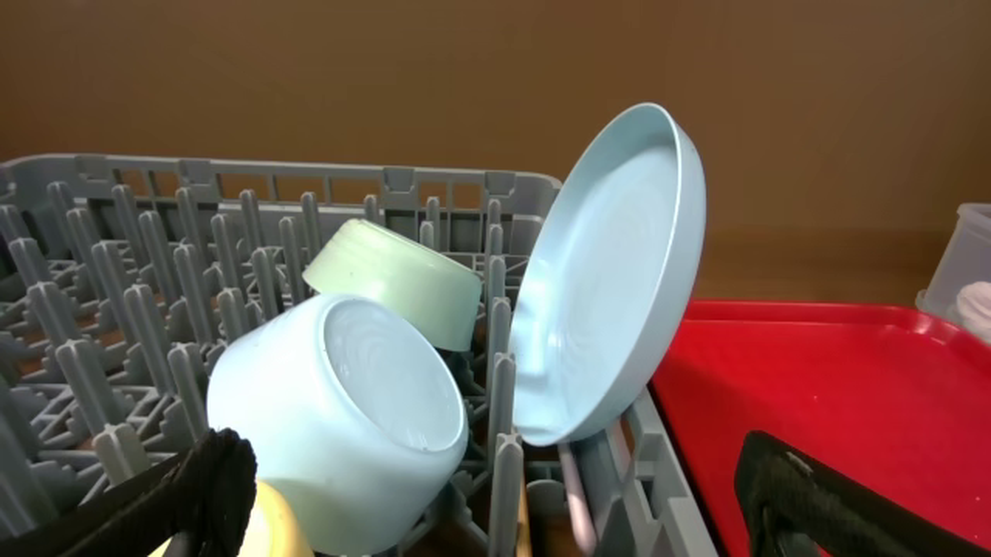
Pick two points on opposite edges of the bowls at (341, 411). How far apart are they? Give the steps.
True size ~ 10.3 cm
Endpoints: (267, 322), (424, 510)
Apparent size = sqrt((424 - 267)**2 + (510 - 322)**2) = 245 px
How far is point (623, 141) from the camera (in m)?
0.291
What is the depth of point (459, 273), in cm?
29.8
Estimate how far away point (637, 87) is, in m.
0.557
